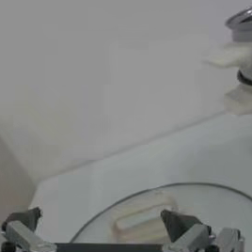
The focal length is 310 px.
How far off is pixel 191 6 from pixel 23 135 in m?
0.470

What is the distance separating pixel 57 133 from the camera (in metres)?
0.732

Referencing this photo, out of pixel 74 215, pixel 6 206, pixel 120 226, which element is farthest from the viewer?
pixel 6 206

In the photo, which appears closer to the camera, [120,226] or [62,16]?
[120,226]

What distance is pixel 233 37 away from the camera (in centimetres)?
40.4

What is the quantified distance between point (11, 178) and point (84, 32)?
1.326ft

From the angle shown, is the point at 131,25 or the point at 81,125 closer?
the point at 131,25

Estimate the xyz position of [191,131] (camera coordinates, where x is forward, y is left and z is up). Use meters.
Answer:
(0.691, -0.139, -0.012)

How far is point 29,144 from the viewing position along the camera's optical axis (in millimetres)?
740

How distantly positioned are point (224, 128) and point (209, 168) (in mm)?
148

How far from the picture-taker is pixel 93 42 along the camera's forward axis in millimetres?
674

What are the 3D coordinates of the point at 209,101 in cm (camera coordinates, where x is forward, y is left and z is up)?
(71.3, -18.1, 5.4)

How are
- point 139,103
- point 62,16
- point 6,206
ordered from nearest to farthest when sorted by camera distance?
1. point 62,16
2. point 139,103
3. point 6,206

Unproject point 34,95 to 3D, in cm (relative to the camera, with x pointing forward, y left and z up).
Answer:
(70.6, 21.5, 7.1)

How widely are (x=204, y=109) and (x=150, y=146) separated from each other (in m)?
0.145

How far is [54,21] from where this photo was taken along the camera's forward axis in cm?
66.1

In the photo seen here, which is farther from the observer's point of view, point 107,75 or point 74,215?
point 107,75

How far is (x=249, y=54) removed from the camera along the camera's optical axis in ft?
1.170

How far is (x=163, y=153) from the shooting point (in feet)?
2.119

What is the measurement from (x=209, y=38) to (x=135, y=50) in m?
0.153

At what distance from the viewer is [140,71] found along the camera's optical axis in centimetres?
69.3

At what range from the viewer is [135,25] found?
66.6cm

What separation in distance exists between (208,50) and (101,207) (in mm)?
396
